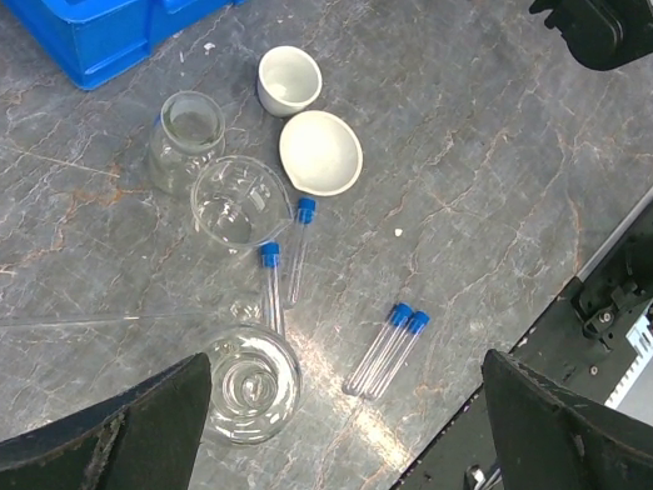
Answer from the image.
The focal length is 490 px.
Placing a thin print of this photo face up on a lightbox and looking down, which side would the blue bin at [98, 38] appear on: right or left?
A. right B. left
Answer: B
Someone directly in front of the camera, looking back at it, wants to face the blue bin at [98, 38]. Should they turn right or left?
A. left B. right
Answer: B
